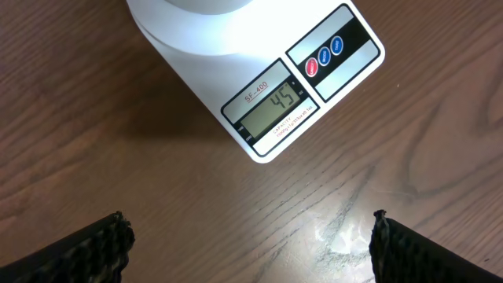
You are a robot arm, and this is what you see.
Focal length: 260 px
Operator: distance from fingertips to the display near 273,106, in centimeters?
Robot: 13.8 centimeters
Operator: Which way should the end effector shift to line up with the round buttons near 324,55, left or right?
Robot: Right
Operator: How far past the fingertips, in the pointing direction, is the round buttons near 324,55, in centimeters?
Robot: 15.7 centimeters
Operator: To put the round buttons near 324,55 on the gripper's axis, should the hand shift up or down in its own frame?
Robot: Up
